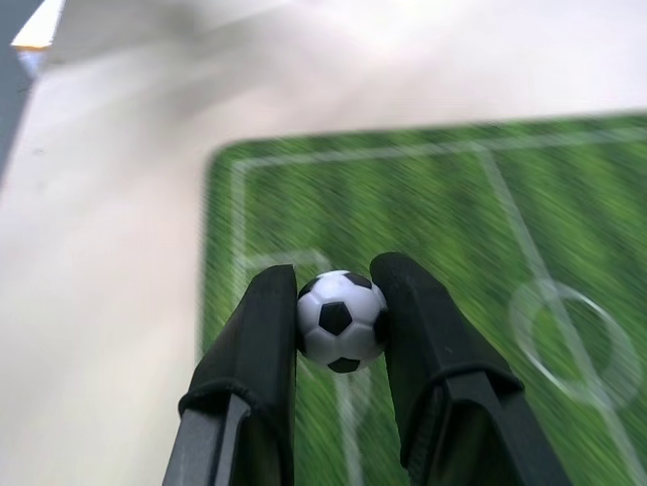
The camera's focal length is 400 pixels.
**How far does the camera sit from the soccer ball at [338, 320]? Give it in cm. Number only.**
8.1

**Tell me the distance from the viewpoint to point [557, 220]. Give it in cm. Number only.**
15.8

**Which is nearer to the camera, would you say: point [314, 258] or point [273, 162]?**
point [314, 258]

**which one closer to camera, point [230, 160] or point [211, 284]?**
point [211, 284]

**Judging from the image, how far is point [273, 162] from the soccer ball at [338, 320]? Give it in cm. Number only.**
11.1

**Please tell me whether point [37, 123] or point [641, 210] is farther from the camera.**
point [37, 123]

